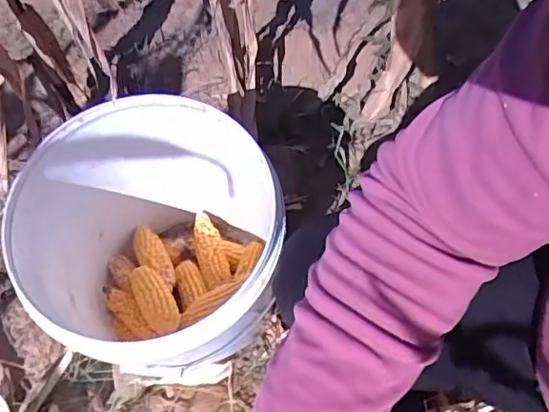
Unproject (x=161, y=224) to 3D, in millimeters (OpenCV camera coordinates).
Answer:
(-193, 32, 964)

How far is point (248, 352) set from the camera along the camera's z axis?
35.25 inches

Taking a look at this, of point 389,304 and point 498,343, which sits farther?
point 498,343

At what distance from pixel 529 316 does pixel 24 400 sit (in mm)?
760

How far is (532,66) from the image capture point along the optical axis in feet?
0.850

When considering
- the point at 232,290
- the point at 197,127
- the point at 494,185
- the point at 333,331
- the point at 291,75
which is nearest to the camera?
the point at 494,185

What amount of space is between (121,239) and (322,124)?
20.54 inches

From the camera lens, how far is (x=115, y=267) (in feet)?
2.914

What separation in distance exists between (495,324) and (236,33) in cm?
89.1

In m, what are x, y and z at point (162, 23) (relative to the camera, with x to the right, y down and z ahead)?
(-0.302, -0.493, 1.517)

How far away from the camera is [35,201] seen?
0.674 metres

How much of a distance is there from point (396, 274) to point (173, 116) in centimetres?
45.4

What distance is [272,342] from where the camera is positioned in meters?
0.913

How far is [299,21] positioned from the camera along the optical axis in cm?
145.4

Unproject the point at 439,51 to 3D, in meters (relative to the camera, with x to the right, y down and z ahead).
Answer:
(0.393, -0.369, 1.308)

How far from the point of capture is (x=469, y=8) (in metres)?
1.333

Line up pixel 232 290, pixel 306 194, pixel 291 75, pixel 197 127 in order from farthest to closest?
pixel 291 75 → pixel 306 194 → pixel 232 290 → pixel 197 127

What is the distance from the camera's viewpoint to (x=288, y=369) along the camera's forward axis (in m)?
0.318

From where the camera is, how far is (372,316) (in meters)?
0.332

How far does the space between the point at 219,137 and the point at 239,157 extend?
37 mm

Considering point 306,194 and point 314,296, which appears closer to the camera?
point 314,296

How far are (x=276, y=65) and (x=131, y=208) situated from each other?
0.626 metres

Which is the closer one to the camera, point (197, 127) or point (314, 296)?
point (314, 296)
